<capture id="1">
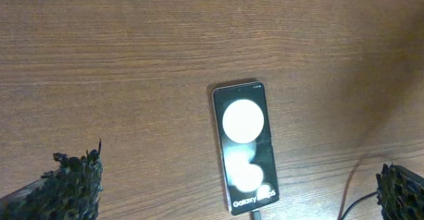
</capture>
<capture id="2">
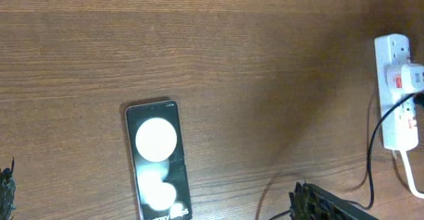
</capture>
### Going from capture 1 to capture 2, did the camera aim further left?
No

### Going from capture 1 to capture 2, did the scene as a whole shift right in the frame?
No

